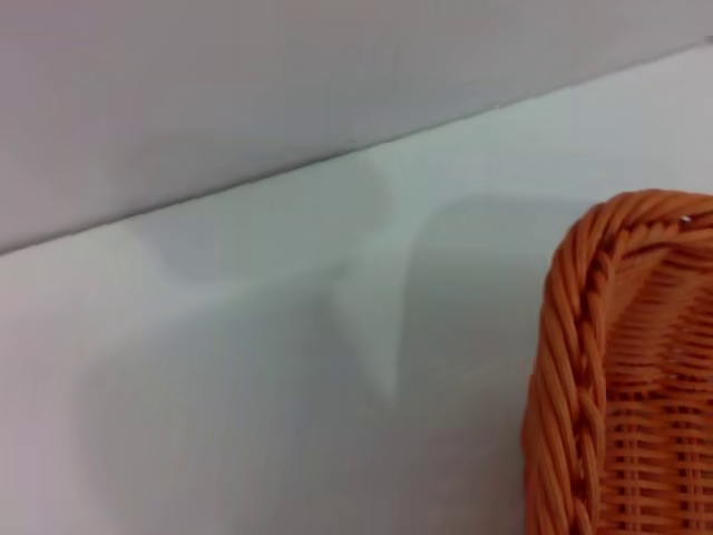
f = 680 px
In this image, which is closer: pixel <582, 127> or pixel <325, 339>? Reply in plain English.
Answer:
Looking at pixel <582, 127> and pixel <325, 339>, what sits nearer the lens is pixel <325, 339>.
Estimate depth: pixel <482, 379>. (Unit: inches) Reply in plain English.
Answer:
The camera sees pixel <482, 379> at a depth of 11.2 in.
Does pixel <126, 480> lie beyond 6.4 in of the camera? Answer yes or no.
Answer:
yes
Looking at this photo, is pixel <627, 41> farther from the camera than pixel <76, 361>? Answer yes or no.
Answer:
yes
Pixel <524, 19> is how far from the camera in inches? Reply in plain English.
Answer:
Seen from the camera, pixel <524, 19> lies at a depth of 10.8 in.
Pixel <524, 19> is how far from pixel <582, 127> in inches? Reply in plain English.
Answer:
Pixel <524, 19> lies at a distance from pixel <582, 127> of about 3.0 in.
